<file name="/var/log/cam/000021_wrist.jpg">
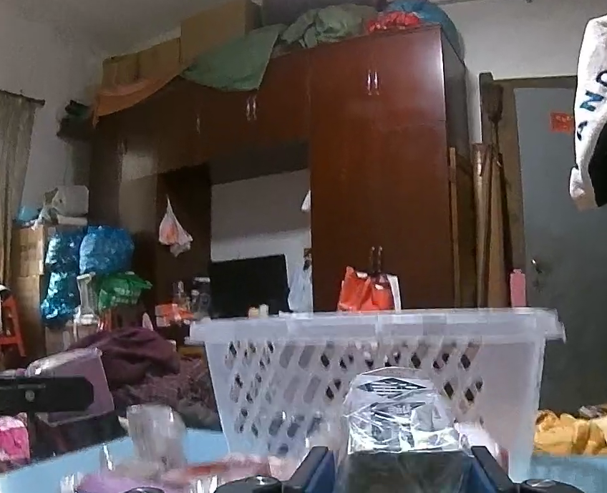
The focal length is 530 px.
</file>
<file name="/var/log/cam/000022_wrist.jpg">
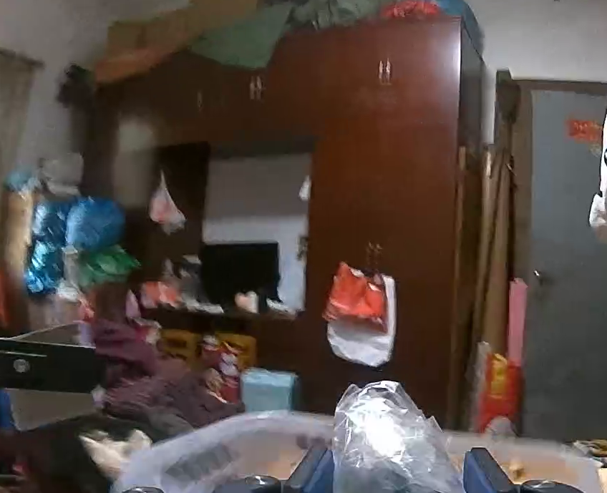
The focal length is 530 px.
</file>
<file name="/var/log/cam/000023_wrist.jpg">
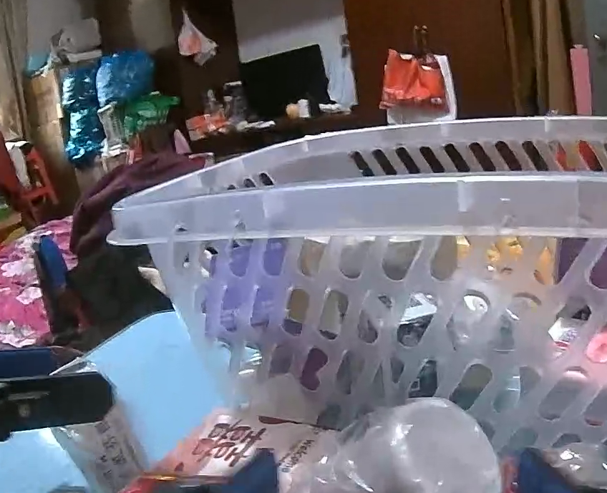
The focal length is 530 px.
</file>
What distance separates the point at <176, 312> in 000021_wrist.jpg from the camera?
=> 3.35 m.
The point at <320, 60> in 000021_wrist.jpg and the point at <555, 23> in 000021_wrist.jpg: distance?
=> 1.45 m
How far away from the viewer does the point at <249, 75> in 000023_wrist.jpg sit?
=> 3.14 m from the camera.
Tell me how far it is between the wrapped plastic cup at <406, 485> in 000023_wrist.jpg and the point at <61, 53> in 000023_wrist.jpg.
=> Roughly 3.83 m in a straight line.
